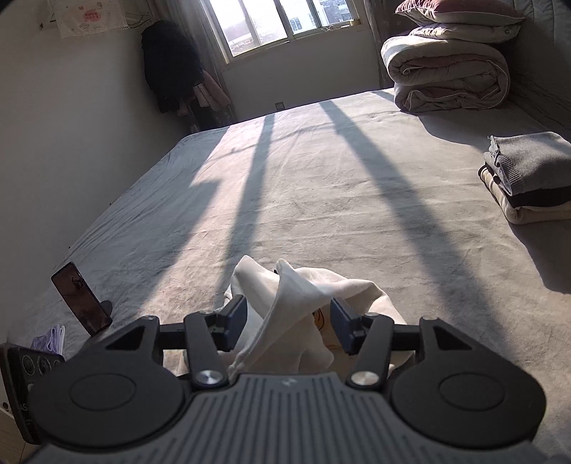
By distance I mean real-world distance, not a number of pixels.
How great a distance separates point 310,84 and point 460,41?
1.785 m

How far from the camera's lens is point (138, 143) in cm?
190.2

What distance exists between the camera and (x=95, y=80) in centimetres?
139.6

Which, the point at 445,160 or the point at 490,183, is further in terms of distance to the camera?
the point at 445,160

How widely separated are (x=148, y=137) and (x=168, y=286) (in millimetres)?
2079

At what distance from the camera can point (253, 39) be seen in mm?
2048

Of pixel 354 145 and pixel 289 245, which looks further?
pixel 354 145

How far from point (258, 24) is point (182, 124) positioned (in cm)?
129.2

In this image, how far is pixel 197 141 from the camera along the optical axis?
1510 millimetres

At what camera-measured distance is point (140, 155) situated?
192.0cm

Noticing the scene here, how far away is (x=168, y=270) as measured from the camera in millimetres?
522

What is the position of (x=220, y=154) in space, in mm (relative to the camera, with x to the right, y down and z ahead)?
(-291, -362, 1092)

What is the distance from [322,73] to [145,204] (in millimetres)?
1962

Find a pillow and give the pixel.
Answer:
(467, 33)

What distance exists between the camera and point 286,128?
1.072 metres

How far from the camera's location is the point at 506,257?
0.913 ft

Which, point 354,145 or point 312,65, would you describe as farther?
point 312,65

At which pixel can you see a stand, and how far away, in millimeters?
[80, 298], 413 millimeters

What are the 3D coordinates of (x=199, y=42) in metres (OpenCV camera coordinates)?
(-0.843, -1.878, 1.943)
